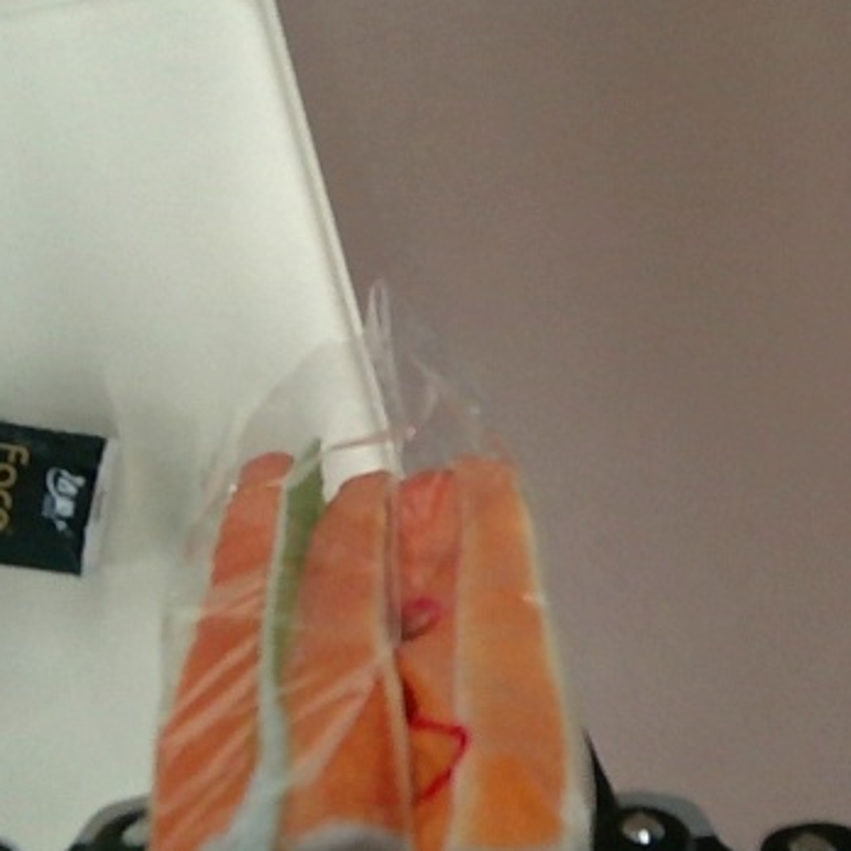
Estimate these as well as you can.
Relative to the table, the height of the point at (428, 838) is 12.1 inches.
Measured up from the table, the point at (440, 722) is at 11.7 inches.
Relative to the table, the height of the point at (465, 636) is 11.4 inches.
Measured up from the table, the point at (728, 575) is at 0.0 inches.
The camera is 15.6 inches above the table.
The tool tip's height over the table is 9.4 inches.
